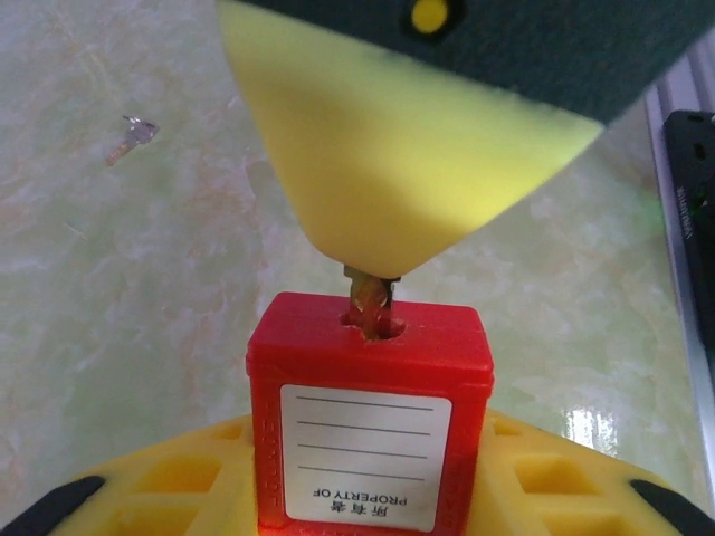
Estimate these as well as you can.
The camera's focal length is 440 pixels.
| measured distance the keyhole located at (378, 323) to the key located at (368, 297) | 0.004 meters |
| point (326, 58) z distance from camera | 0.037 meters |
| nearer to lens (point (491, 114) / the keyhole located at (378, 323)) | Point (491, 114) |
